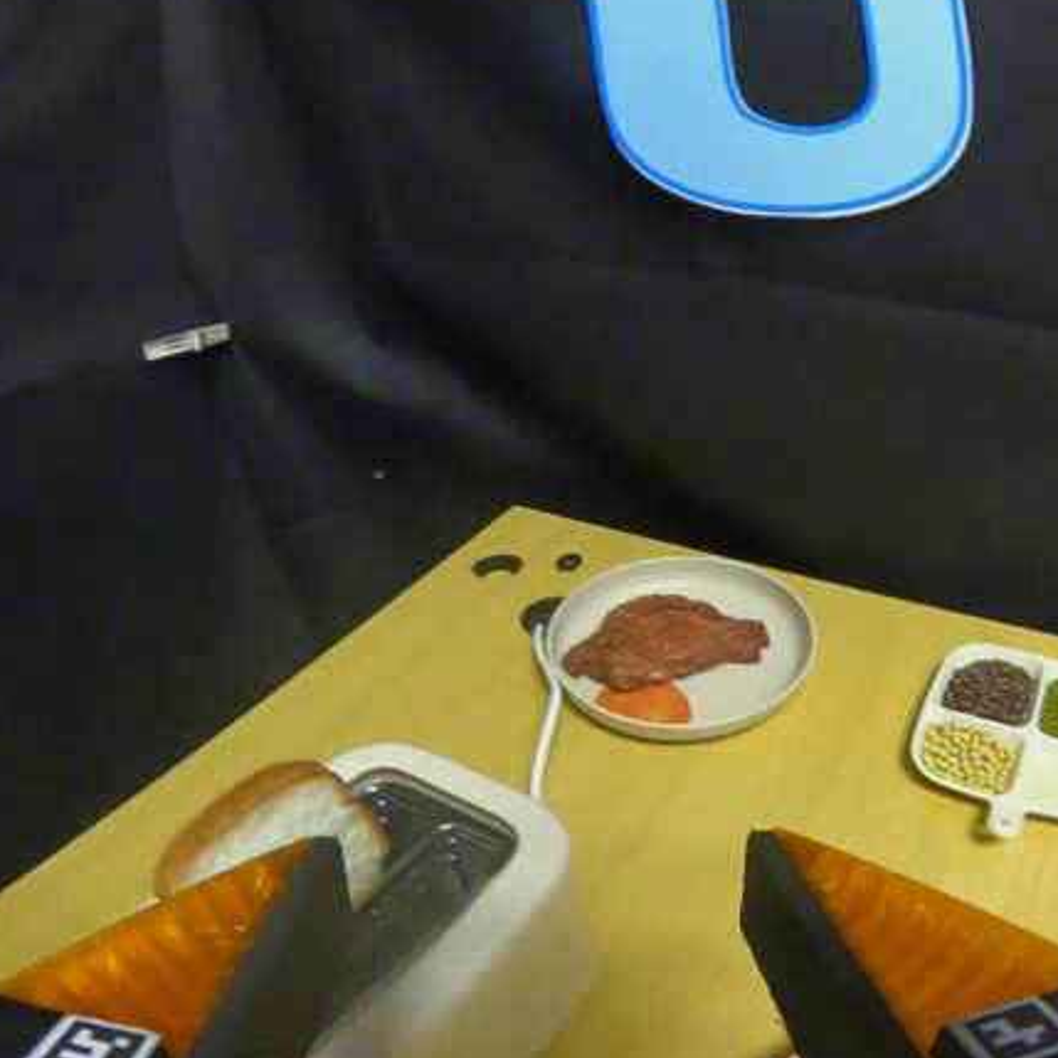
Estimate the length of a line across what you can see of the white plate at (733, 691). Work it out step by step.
True span ≈ 21.0 cm
Edges: (543, 649), (815, 649)
Apparent span = 815 − 543 = 272 px
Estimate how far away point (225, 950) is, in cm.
9.8
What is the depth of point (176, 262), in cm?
83.4
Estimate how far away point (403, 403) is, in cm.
90.5
